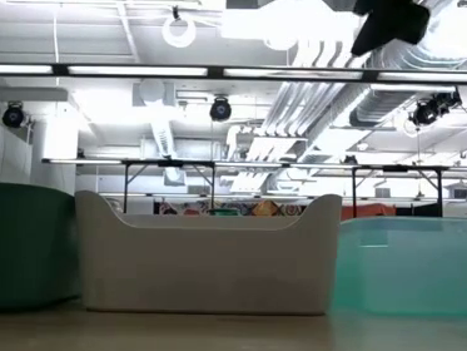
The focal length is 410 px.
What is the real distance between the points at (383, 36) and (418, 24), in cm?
4.8
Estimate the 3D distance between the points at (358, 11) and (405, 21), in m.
0.08
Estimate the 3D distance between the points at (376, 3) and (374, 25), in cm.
6.1
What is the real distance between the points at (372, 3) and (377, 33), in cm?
5.8
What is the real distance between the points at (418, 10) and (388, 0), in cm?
3.0
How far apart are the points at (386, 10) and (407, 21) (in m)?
0.02
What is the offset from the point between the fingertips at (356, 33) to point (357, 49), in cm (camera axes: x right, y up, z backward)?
0.9, -0.6, -2.1
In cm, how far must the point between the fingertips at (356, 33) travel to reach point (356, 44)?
2.4
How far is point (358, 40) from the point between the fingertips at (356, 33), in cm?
2.6
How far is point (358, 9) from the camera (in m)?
0.34
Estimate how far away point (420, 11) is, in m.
0.39
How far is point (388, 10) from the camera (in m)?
0.39
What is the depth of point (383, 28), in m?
0.39
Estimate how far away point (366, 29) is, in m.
0.39
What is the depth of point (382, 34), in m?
0.39
